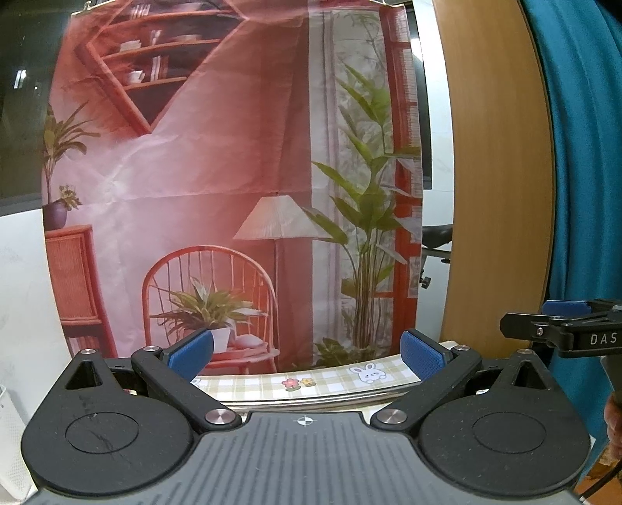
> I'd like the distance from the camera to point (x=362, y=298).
90.3 centimetres
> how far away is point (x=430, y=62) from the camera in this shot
110.2 centimetres
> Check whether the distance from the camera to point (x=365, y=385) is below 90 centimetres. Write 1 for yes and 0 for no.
1
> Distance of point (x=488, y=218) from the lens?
67.5 centimetres
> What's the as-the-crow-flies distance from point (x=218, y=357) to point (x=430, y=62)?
160.9 centimetres
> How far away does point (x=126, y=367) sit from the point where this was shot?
8.0 centimetres
